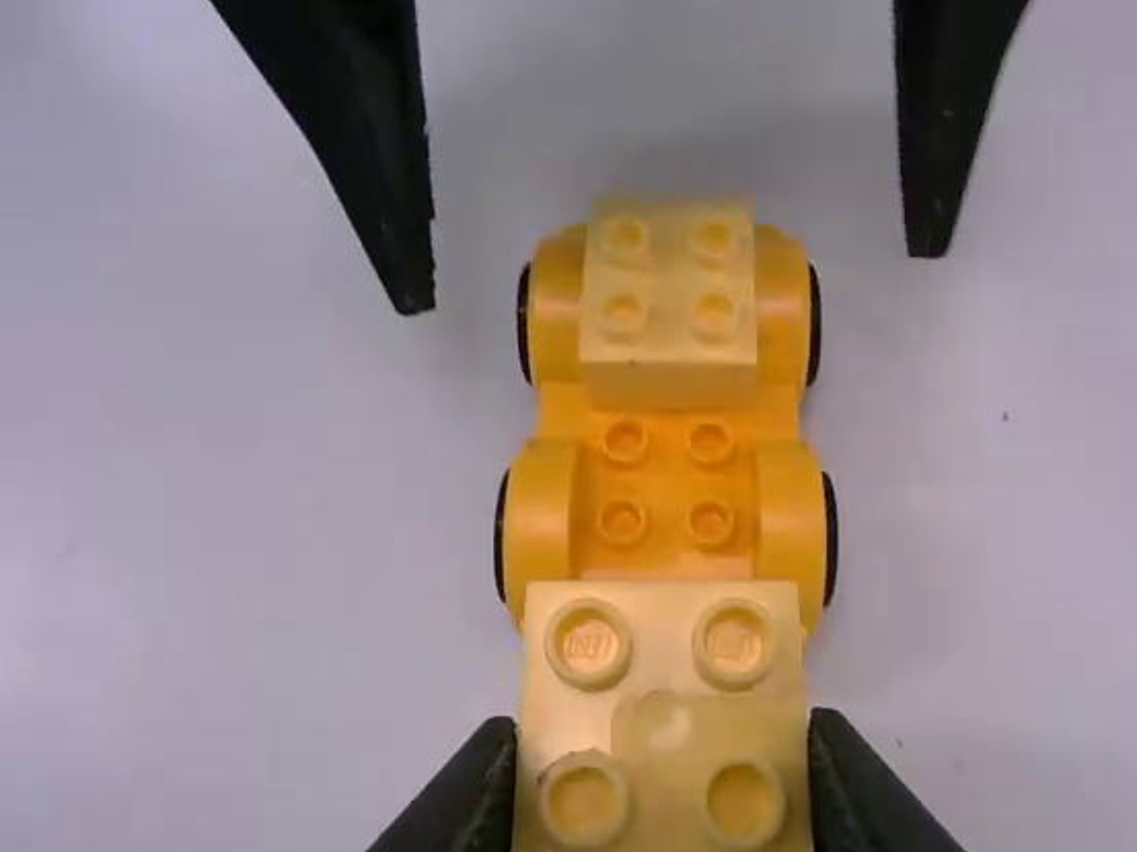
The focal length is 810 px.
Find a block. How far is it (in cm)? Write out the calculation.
Position in the image: (661, 834)
Edge pixels: (519, 764), (804, 764)
Apparent span = 804 − 519 = 285 px
True span ≈ 3.0 cm
Depth = focal length × true span / apparent span = 810 × 3.0 / 285 = 8.5 cm
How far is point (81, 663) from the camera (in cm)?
16.0
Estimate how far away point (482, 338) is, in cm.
18.9
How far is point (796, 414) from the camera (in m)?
0.156
